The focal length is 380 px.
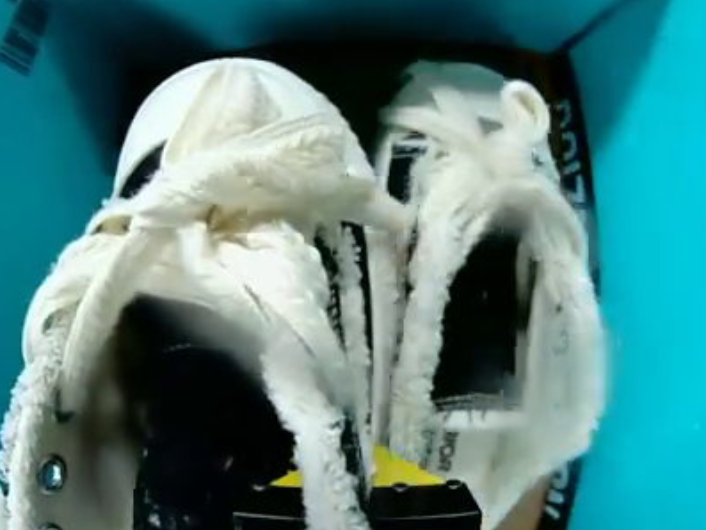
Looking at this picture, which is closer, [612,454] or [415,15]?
[612,454]

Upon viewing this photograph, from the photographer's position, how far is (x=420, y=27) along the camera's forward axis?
18.7cm

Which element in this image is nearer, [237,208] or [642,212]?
[237,208]

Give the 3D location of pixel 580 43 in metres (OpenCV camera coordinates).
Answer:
(0.134, -0.140, 0.169)

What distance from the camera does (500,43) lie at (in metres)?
0.196

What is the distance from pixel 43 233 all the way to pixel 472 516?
168mm

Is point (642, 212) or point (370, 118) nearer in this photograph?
point (642, 212)

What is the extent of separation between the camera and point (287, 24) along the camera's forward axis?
0.178 meters

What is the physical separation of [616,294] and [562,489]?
12.9cm

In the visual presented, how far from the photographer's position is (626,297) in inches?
5.98

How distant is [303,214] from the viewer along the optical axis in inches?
3.86

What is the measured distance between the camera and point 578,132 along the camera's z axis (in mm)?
183

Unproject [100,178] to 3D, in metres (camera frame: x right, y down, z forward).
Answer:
(-0.120, -0.045, 0.148)

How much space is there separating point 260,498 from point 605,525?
0.647ft

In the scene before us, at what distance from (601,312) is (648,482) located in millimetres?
96

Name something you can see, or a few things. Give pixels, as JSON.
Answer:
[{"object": "shoebox", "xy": [681, 248]}]

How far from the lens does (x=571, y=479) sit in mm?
175

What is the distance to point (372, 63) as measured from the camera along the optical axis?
20.0 cm
